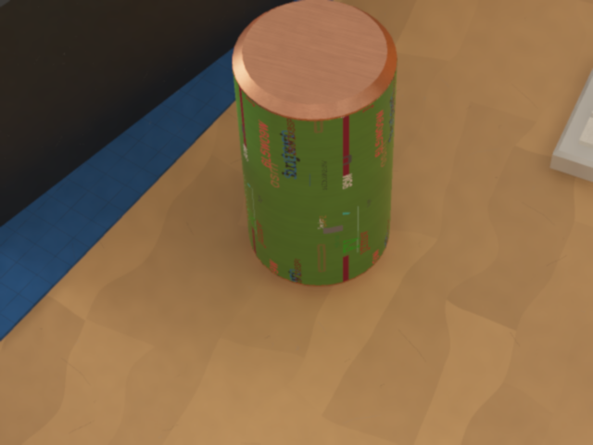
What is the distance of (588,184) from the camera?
646mm

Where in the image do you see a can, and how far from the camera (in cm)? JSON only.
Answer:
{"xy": [317, 139], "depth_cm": 52.9}

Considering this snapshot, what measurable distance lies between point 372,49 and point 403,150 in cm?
13.3

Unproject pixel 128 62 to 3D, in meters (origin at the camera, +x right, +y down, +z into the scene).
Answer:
(-0.080, -0.076, 0.643)

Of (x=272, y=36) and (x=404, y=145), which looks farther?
(x=404, y=145)

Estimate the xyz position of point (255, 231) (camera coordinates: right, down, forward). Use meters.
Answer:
(-0.019, 0.004, 0.604)

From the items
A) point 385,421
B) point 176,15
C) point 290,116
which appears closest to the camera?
point 290,116

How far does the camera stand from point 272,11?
550mm

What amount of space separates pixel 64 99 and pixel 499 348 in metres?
0.23

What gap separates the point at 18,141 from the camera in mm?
613

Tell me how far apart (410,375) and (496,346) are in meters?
0.04

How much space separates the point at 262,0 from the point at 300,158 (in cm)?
18.7

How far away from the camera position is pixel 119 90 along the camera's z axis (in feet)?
2.13

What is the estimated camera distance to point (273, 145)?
538 millimetres

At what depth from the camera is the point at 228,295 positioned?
0.61 m

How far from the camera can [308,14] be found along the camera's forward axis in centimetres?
54.8

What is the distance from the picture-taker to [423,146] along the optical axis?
66.4 centimetres
